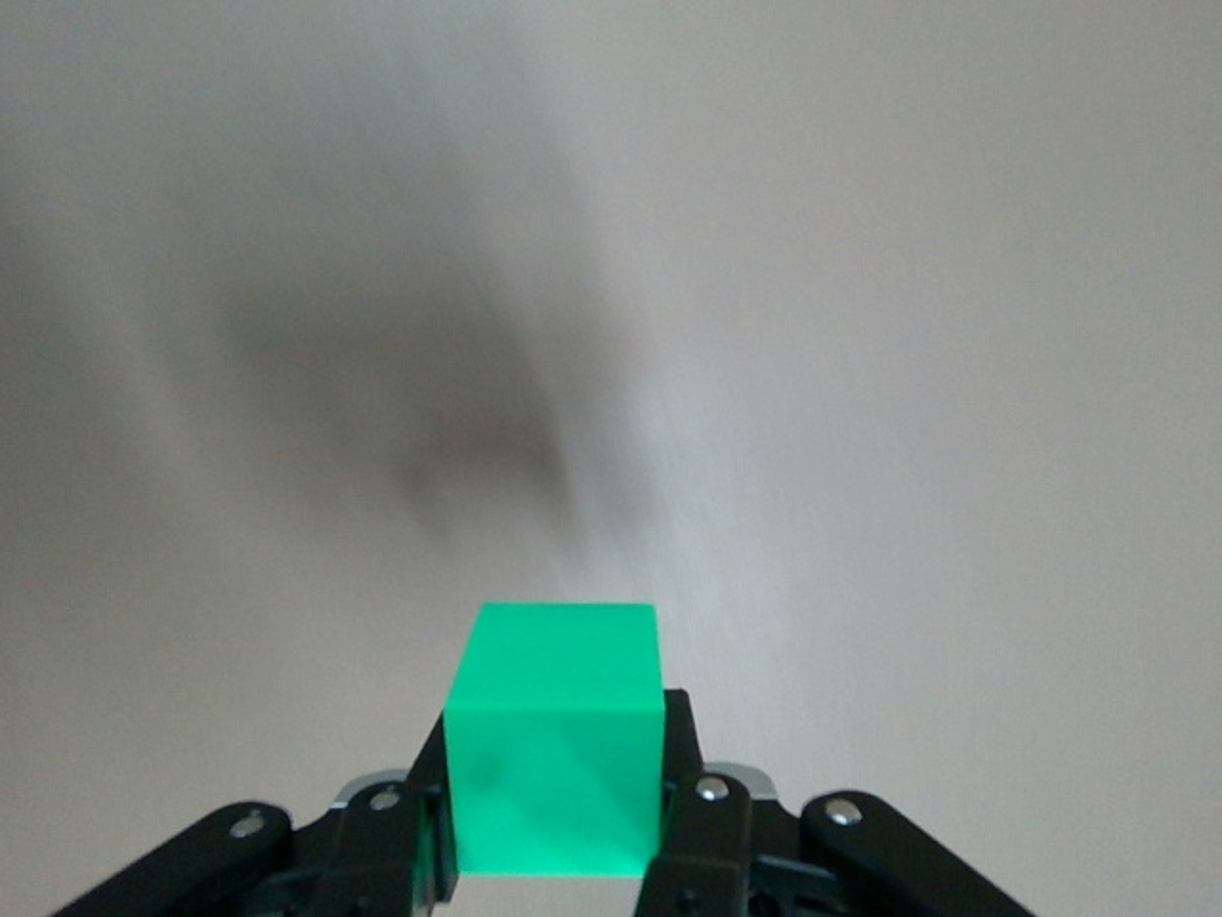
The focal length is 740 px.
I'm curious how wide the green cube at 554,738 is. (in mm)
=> Around 35mm across.
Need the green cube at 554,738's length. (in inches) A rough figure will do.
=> It measures roughly 2in.
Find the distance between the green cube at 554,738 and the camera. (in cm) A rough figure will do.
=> It's about 12cm away.
